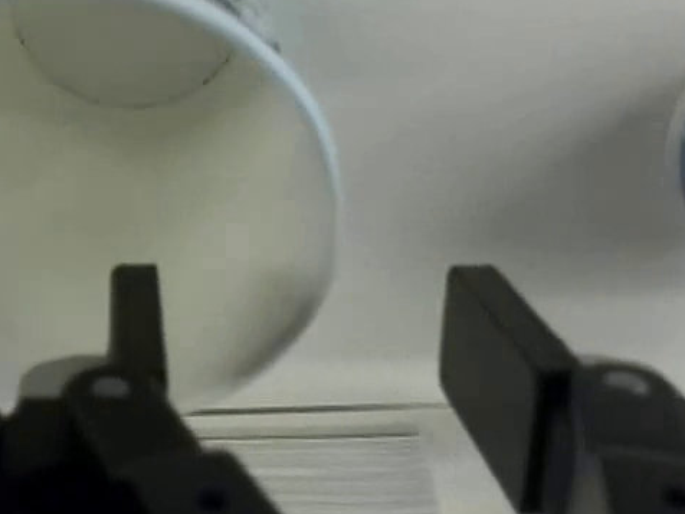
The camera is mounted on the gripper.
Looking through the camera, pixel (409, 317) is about 32.5 centimetres away.
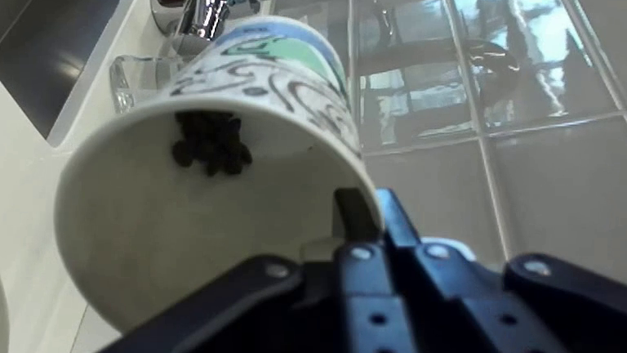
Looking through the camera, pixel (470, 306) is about 10.5 centimetres away.
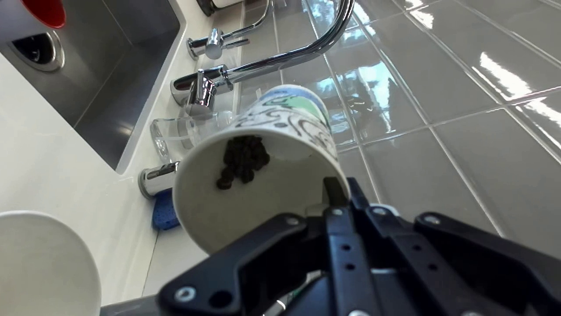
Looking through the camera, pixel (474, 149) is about 41.8 centimetres away.
